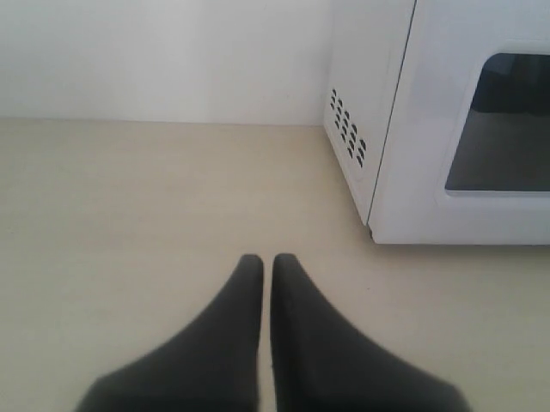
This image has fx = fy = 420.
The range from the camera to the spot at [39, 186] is 50.8cm.
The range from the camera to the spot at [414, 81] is 32.0cm.
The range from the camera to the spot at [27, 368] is 30.3cm.
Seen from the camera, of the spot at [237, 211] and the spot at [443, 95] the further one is the spot at [237, 211].
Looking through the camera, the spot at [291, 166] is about 56.7cm away.
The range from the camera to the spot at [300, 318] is 8.2cm.
